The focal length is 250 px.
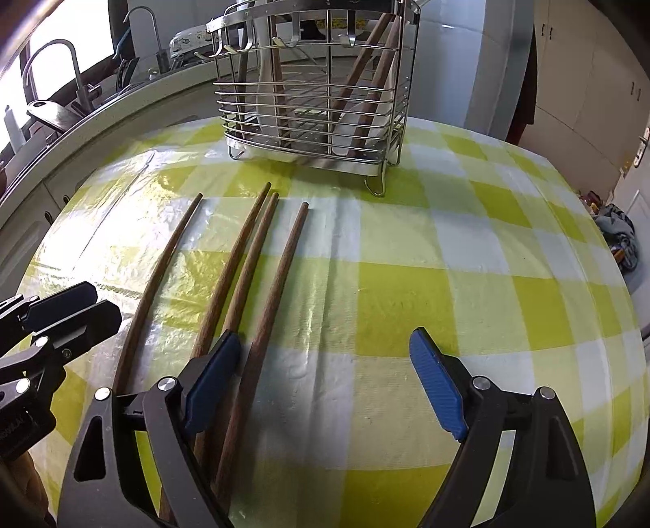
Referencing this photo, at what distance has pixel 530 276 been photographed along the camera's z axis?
0.477 feet

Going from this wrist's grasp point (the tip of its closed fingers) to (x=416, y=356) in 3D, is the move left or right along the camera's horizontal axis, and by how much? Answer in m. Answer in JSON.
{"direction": "right", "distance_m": 0.041}

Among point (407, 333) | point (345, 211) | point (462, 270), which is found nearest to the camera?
point (407, 333)

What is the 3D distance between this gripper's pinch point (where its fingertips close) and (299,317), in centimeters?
1.9

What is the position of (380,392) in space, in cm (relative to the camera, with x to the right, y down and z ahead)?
(2.6, 6.0, 10.8)

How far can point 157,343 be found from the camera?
0.119 m

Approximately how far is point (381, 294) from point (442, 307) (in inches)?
1.47

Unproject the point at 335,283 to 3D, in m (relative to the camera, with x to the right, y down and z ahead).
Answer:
(0.005, 0.009, 0.144)

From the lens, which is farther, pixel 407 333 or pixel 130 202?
pixel 130 202

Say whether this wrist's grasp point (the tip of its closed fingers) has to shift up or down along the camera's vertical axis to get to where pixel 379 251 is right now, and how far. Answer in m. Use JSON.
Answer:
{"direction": "up", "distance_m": 0.047}

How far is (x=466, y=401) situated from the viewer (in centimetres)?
6.4

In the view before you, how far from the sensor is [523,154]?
276mm

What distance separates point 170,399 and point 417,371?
0.102 meters

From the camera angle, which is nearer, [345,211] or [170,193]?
[345,211]

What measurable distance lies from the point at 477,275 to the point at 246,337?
0.149 metres

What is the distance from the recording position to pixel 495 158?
0.252 meters

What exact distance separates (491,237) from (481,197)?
0.176 ft

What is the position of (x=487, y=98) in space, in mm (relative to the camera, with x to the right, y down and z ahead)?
(425, -449, 443)

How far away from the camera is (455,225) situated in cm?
17.3

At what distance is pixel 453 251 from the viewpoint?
0.158 m

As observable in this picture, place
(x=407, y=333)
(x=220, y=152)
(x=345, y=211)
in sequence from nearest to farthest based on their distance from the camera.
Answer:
(x=407, y=333) → (x=345, y=211) → (x=220, y=152)

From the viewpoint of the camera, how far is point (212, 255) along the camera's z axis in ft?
0.514

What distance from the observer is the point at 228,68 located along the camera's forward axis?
0.354 metres

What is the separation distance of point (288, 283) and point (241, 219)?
69 millimetres

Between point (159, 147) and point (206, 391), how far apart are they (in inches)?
14.11

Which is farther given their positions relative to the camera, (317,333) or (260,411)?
(317,333)

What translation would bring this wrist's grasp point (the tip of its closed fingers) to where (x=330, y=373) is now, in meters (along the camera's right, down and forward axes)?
(0.001, 0.014, -0.015)
